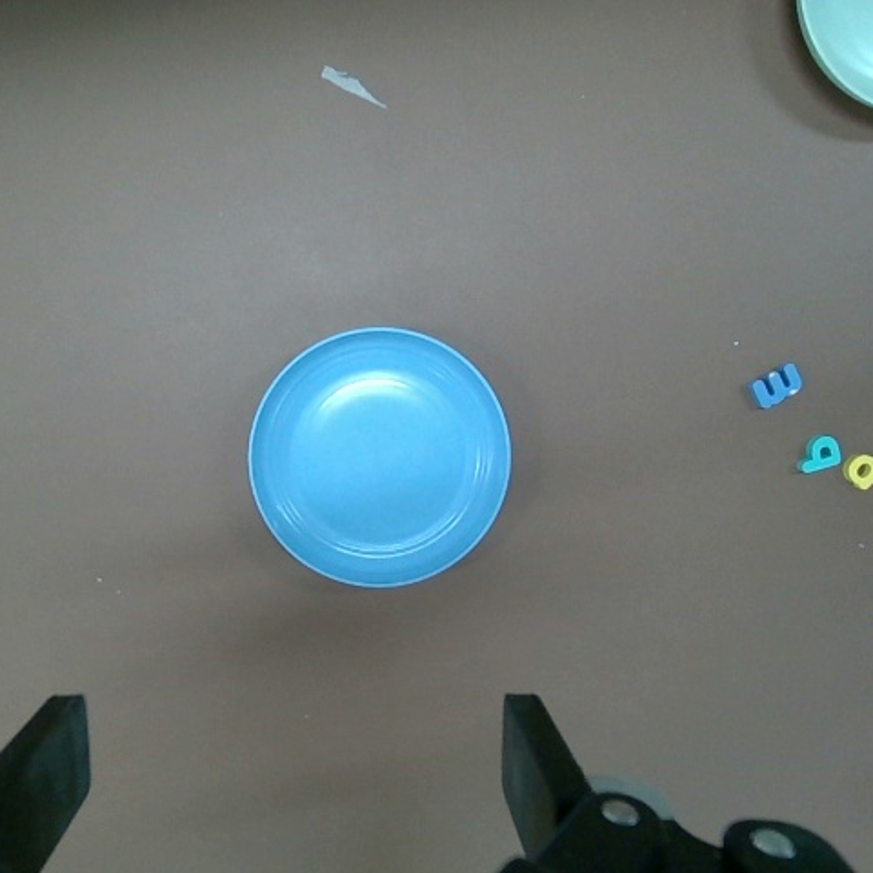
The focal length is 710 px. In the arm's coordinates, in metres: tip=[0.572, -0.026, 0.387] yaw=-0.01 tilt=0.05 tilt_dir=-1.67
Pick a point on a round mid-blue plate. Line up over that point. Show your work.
Round mid-blue plate: at (379, 453)
Where the gripper would land: (331, 456)
Offset right in the image: about 0.037 m
Offset up in the image: about 0.001 m
Image right, in the arm's axes = (cos(yaw), sin(yaw)) = (cos(-0.01), sin(-0.01)) = (1.000, -0.010)
Image up, in the arm's axes = (-sin(yaw), cos(yaw)) = (0.010, 1.000)
Move = offset right * image right + offset up * image up = 0.037 * (1.000, -0.010) + 0.001 * (0.010, 1.000) = (0.037, 0.001) m
Target = tip + move = (0.572, -0.026) + (0.037, 0.001) = (0.609, -0.025) m
Distance to move = sqrt(0.037^2 + 0.001^2) = 0.037 m
Already lined up (within 0.02 m)? 0.037 >= 0.02, so no
